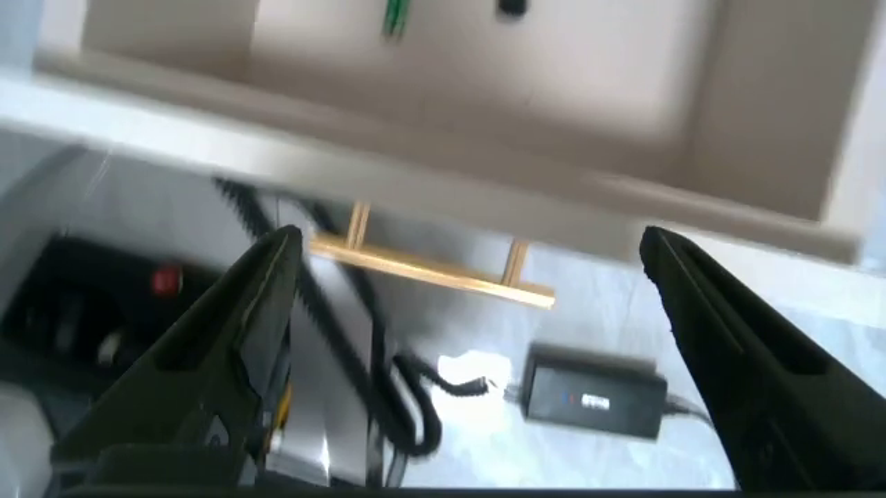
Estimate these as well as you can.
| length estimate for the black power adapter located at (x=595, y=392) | 228mm |
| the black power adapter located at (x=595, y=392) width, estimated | 114mm |
